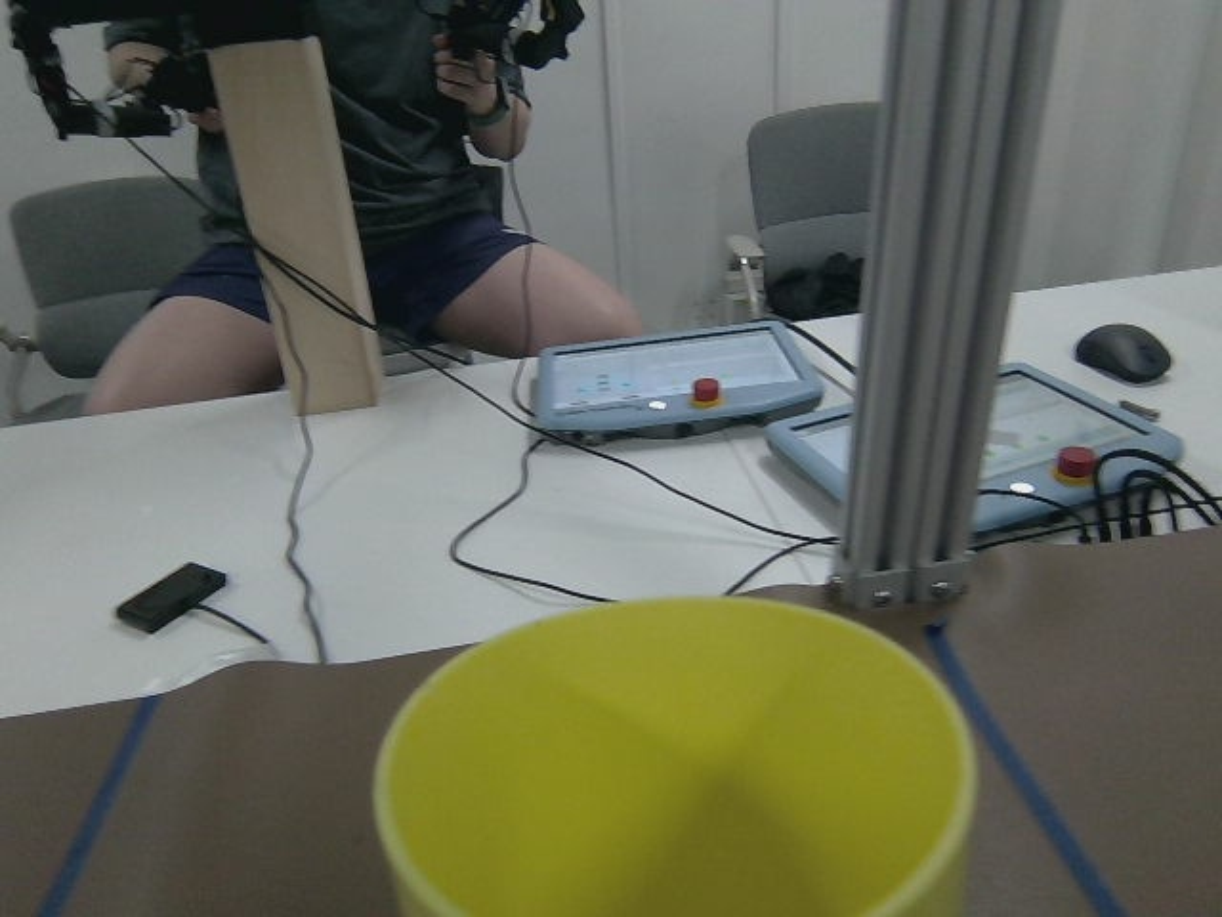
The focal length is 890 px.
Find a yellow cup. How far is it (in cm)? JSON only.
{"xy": [787, 812], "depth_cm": 15.5}
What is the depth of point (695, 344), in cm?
103.6
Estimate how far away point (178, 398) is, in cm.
111.8
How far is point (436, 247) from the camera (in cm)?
127.6
